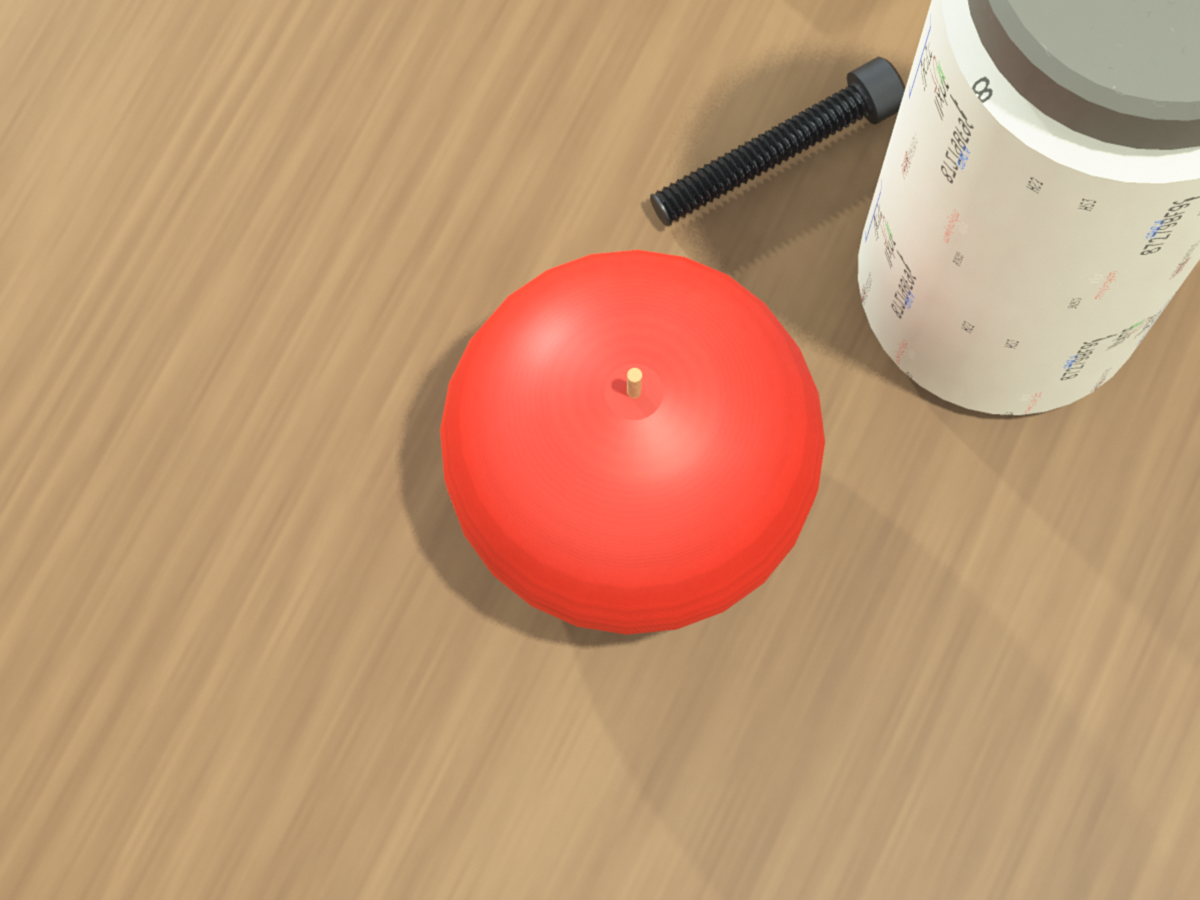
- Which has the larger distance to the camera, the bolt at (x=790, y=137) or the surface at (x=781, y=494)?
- The bolt at (x=790, y=137).
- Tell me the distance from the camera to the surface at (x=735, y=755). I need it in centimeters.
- 46.2 cm.
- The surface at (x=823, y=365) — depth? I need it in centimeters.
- 48.3 cm.
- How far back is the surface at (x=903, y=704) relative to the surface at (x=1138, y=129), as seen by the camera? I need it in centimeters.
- 12.5 cm.
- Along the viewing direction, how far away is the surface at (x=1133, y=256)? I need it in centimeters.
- 38.4 cm.
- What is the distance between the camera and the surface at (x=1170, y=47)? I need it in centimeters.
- 33.6 cm.
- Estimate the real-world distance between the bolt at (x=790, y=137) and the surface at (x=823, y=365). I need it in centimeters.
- 4.8 cm.
